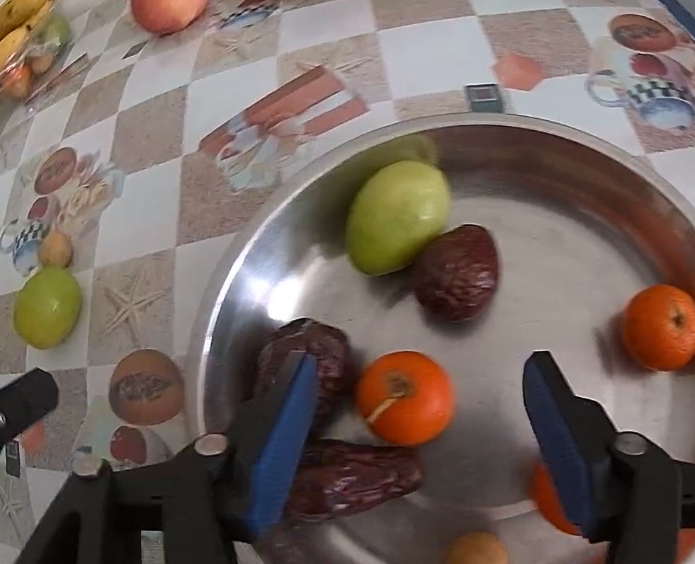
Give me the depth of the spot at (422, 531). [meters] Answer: 0.152
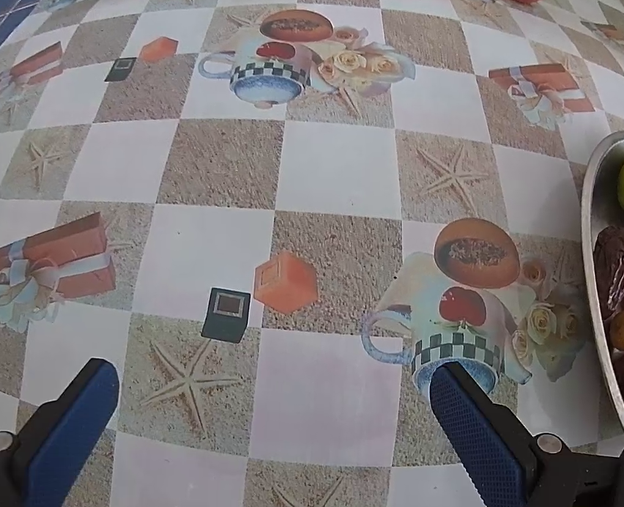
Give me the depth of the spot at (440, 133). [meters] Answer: 0.211
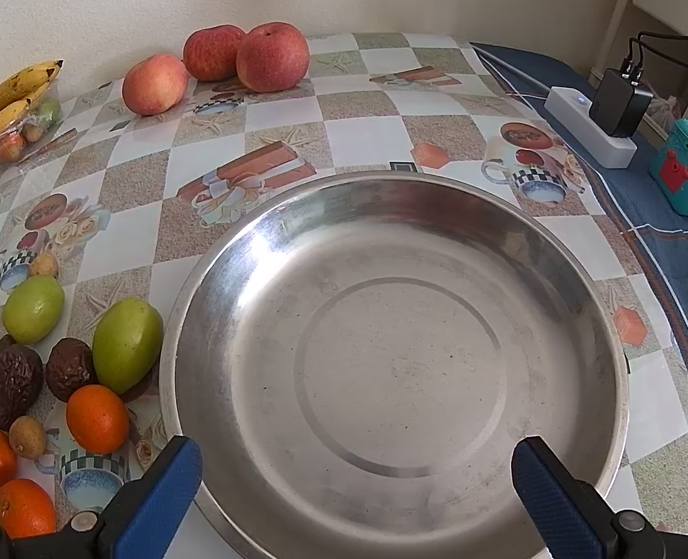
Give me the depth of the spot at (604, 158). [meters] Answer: 0.308
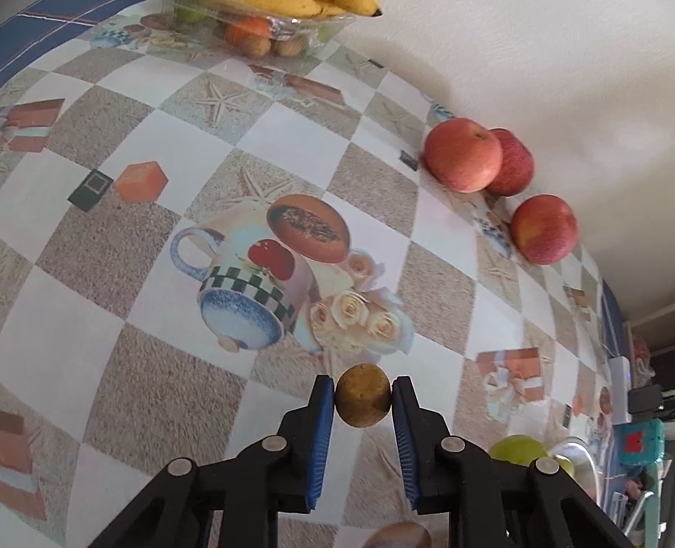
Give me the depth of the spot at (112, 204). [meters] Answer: 0.131
